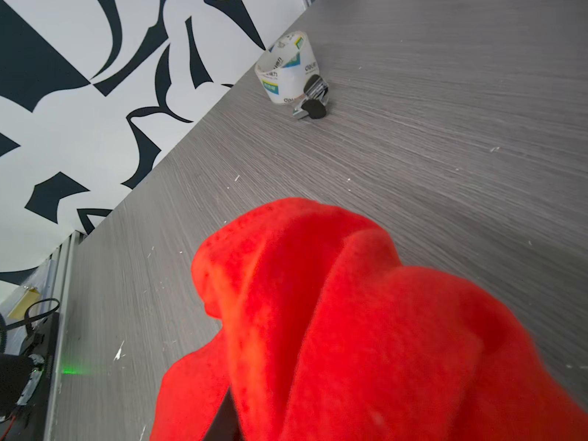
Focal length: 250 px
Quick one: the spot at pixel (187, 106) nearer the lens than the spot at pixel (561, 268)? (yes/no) No.
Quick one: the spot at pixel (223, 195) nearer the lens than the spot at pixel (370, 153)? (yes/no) No.
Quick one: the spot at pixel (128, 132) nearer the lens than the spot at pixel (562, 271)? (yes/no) No.
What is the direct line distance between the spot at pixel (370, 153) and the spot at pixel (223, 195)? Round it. 8 inches.
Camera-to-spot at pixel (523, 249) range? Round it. 6 inches.
